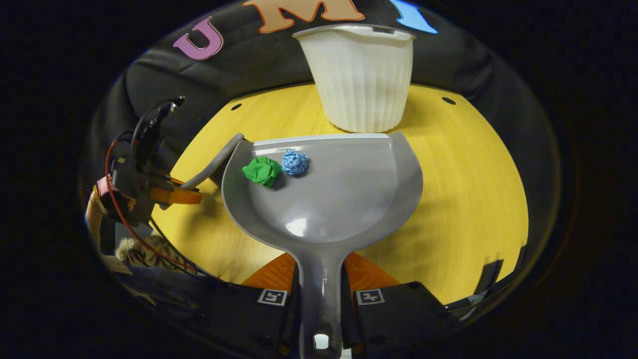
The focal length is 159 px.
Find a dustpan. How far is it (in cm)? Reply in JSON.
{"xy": [328, 195], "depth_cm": 16.4}
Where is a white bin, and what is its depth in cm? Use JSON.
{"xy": [360, 80], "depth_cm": 16.7}
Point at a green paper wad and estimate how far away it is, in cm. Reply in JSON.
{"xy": [262, 171], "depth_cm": 17.0}
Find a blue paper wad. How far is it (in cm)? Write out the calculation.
Position in the image: (294, 162)
Edges: (282, 160), (308, 164)
Apparent size = √((308 − 282)² + (164 − 160)²) = 26 px
Real size ≈ 2.9 cm
Depth = focal length × real size / apparent size = 159 × 2.9 / 26 = 17.7 cm
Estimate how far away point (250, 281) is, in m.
0.078
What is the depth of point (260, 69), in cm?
43.9
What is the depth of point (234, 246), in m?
0.196
